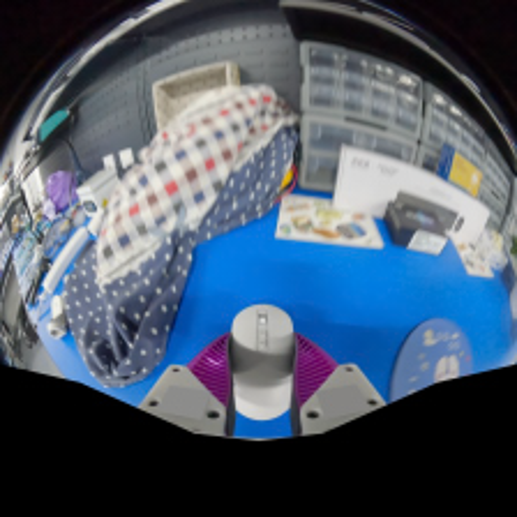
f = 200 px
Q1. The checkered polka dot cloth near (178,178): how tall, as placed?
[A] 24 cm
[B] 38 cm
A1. A

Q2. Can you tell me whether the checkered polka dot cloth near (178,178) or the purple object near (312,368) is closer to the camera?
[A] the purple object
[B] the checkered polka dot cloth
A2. A

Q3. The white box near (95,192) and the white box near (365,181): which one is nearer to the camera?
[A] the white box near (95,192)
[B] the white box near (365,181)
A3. B

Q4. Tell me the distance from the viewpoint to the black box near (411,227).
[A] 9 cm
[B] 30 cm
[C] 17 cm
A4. B

